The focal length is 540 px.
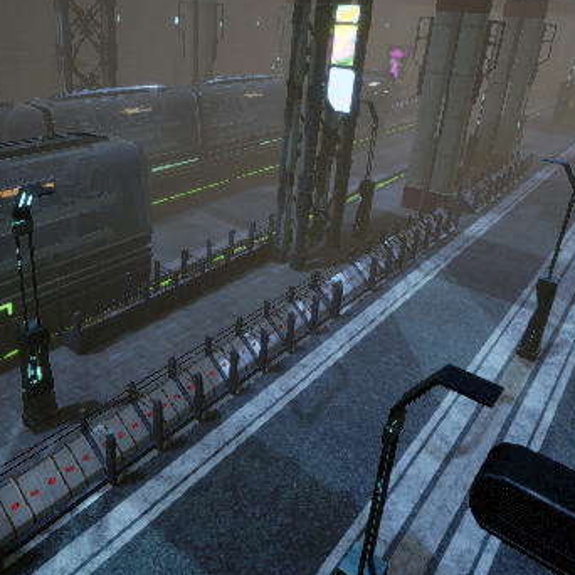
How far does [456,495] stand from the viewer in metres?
11.7

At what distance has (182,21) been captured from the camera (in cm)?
4415

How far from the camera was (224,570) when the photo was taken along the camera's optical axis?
32.0 ft

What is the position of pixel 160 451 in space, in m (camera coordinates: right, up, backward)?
(-2.75, -3.39, -11.75)

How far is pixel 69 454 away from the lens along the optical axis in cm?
1056

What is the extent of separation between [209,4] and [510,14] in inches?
684

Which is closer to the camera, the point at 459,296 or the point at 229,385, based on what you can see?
the point at 229,385

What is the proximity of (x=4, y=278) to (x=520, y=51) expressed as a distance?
30170mm

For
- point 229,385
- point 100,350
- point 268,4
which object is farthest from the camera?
point 268,4

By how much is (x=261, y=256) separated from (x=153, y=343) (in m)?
6.21

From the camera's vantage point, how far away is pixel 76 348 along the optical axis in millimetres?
14170

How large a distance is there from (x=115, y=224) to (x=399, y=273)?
34.1 ft

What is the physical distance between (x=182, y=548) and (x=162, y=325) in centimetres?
707

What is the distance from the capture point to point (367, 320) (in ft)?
56.8

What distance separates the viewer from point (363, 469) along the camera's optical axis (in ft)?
39.5

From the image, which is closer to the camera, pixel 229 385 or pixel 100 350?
pixel 229 385

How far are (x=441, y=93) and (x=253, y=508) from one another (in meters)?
20.1

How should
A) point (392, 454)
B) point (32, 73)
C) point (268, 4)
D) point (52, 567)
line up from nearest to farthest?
1. point (392, 454)
2. point (52, 567)
3. point (32, 73)
4. point (268, 4)

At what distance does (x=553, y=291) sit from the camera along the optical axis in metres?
15.2

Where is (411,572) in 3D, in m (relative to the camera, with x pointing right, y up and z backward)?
(2.05, -4.79, -10.17)

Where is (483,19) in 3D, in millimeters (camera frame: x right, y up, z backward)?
(8056, 11182, -21771)

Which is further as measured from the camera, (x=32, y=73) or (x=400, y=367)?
(x=32, y=73)

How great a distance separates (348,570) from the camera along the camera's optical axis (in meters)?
7.23
